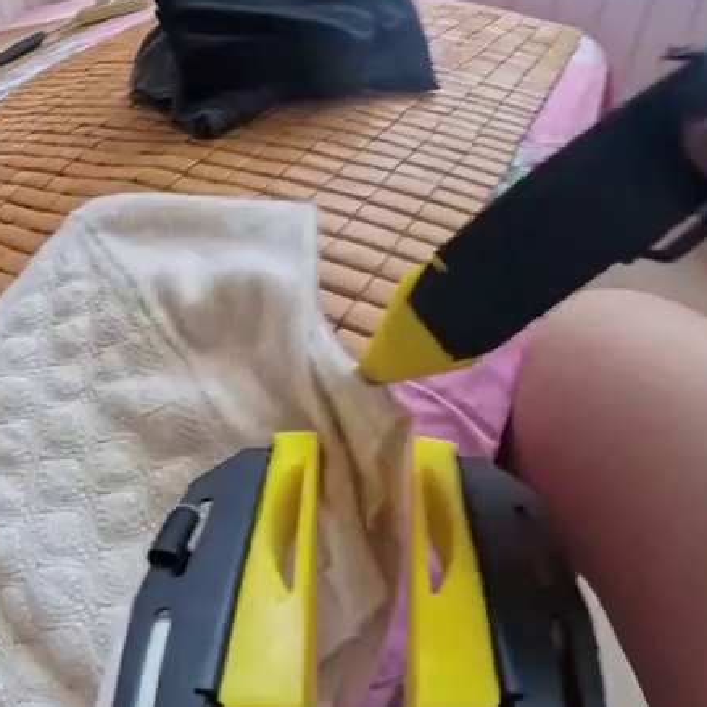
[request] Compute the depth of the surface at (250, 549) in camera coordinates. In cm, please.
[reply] Around 8.1 centimetres
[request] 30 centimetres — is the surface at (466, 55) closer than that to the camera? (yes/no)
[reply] No
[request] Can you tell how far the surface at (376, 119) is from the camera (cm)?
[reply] Around 43.8 centimetres
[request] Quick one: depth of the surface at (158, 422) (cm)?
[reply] Around 20.6 centimetres
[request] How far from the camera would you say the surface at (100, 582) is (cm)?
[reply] Around 16.8 centimetres
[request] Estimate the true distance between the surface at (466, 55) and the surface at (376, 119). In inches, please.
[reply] Around 11.2 inches
